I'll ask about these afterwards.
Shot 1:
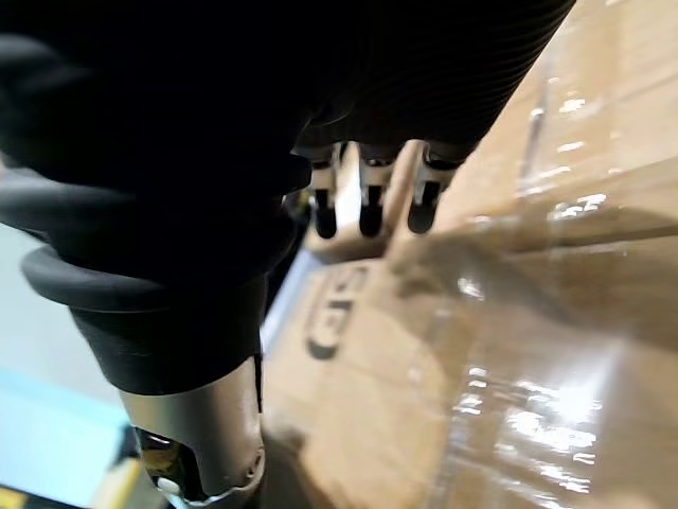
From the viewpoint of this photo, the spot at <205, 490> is 3.5 inches away.
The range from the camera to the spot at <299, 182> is 2.6 inches.
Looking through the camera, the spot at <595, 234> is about 4.1 inches away.
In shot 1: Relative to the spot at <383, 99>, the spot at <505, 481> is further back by 0.8 inches.
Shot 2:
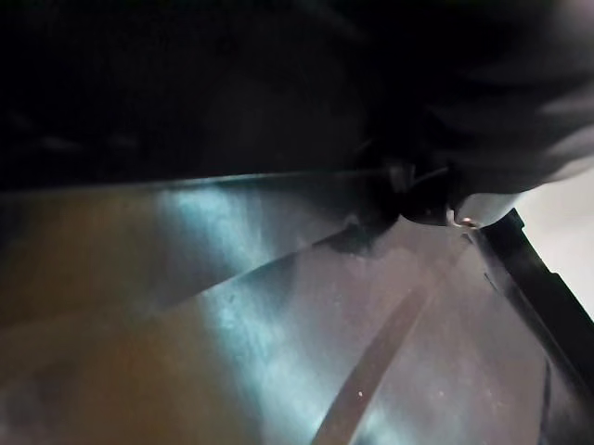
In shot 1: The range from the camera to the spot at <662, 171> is 3.8 inches.
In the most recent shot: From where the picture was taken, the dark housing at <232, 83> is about 2.1 inches away.
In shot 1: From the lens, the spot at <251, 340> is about 3.1 inches away.
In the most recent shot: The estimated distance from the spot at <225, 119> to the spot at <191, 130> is 0.7 inches.
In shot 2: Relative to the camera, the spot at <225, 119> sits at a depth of 2.5 inches.
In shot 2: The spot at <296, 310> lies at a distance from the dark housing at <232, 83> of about 2.2 inches.
